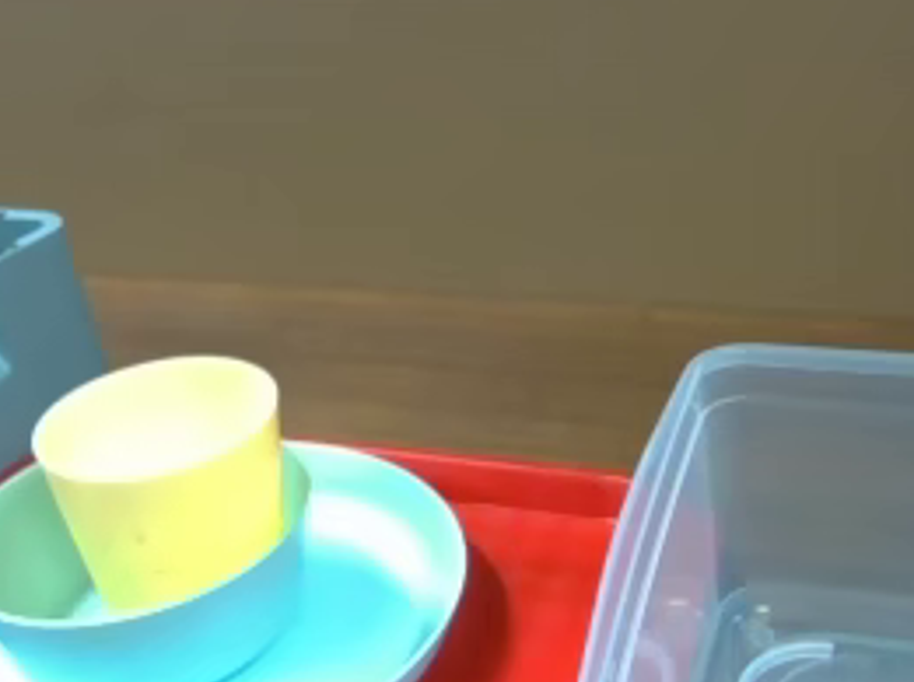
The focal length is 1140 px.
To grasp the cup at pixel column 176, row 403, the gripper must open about 6.9 centimeters.
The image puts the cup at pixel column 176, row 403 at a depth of 37.2 centimeters.
